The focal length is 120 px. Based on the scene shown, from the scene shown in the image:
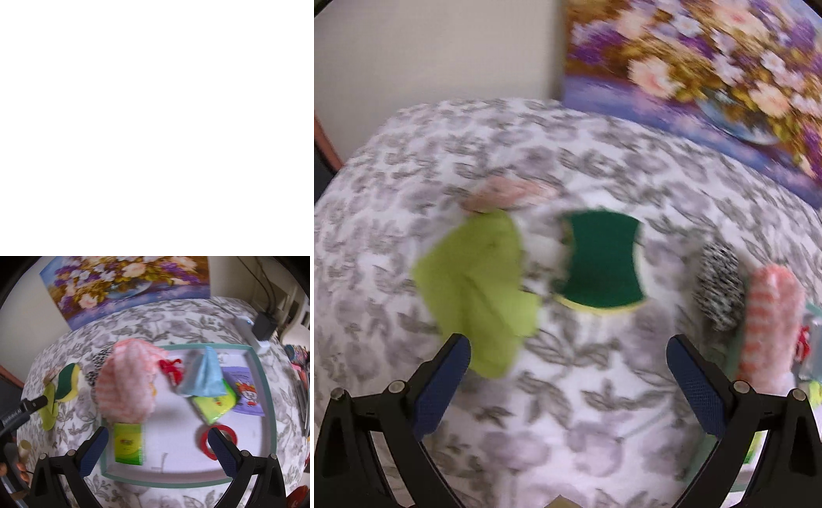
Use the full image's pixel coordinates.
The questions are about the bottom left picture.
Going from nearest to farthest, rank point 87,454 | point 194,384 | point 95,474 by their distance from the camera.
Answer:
point 87,454 → point 194,384 → point 95,474

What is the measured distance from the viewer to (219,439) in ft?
0.264

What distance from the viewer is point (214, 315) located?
0.852 feet

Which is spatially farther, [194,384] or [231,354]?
[231,354]

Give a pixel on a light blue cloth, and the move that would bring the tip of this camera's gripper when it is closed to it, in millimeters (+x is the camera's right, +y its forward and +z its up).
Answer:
(208, 376), offset (66, 15, 58)

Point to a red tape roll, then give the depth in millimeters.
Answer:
(233,436), 143 millimeters

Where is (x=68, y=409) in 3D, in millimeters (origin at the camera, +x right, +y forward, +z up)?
(-225, 239, -43)

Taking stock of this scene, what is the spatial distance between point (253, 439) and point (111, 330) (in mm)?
443

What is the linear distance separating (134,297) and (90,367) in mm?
282

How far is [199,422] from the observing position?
17.6 cm

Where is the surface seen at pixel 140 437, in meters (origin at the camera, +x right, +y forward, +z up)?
(-0.023, 0.161, -0.064)

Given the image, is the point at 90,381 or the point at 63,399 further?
the point at 63,399

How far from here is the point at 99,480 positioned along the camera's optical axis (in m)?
0.167

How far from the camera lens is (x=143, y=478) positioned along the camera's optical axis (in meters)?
0.160

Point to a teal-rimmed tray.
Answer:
(270, 403)

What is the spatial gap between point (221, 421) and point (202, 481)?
10.1 cm

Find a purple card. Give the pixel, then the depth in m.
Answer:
(246,391), 0.147 m

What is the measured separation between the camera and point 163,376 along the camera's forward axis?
216 mm

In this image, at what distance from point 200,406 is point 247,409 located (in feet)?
0.259

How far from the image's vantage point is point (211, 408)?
0.515 ft

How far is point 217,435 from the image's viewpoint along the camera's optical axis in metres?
0.086
